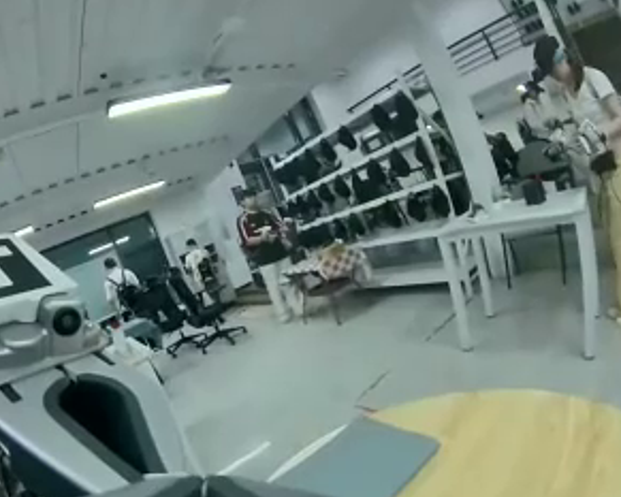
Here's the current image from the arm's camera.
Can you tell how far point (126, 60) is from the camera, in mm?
2392 millimetres

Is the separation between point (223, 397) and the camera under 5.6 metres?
yes

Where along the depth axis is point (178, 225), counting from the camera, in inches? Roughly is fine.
194 inches

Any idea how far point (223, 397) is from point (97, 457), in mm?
2608 millimetres

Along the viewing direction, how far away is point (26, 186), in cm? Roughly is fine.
311 centimetres

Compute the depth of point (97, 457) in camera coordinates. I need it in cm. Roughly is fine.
9 centimetres

